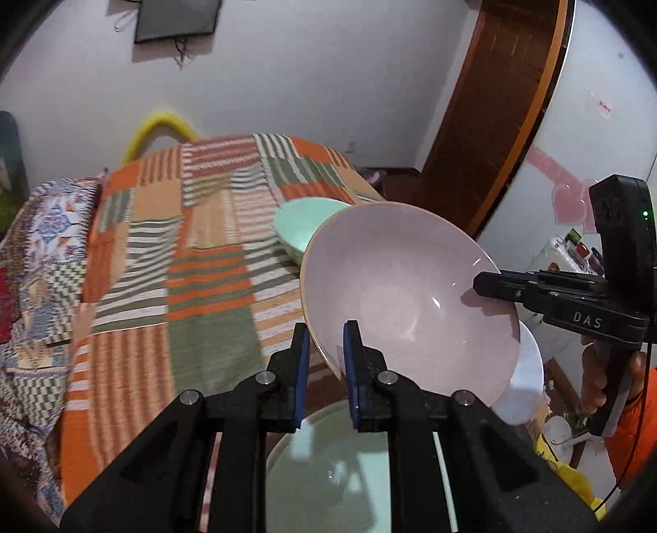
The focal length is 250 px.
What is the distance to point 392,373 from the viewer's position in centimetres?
8.0

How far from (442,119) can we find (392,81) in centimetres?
65.5

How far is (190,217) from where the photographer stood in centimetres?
43.3

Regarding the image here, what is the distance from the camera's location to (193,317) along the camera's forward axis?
0.260 metres

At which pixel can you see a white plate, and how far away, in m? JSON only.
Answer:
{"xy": [521, 386], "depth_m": 0.243}

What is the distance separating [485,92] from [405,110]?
706 mm

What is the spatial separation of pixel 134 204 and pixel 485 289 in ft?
2.031

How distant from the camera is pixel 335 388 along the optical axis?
22.3 centimetres

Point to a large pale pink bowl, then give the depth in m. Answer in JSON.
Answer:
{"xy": [406, 299], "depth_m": 0.191}

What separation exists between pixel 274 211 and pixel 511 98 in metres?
1.947

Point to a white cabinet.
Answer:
(595, 123)

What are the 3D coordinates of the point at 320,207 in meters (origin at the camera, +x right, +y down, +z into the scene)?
(-0.012, -0.088, 0.375)

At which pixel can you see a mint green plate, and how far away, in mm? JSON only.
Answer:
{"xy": [328, 471], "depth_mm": 163}

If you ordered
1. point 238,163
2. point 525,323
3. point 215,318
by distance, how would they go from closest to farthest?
point 215,318 → point 238,163 → point 525,323

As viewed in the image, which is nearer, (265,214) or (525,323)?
(265,214)

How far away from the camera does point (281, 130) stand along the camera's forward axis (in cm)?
134.8

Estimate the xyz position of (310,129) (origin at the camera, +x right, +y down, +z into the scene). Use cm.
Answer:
(-11.8, -86.5, 143.9)

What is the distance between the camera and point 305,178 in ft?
1.808

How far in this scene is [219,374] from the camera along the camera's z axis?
0.727 feet

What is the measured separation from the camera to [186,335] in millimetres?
244

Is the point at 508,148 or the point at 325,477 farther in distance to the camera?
the point at 508,148

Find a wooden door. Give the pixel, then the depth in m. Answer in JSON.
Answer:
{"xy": [484, 102], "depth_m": 1.370}
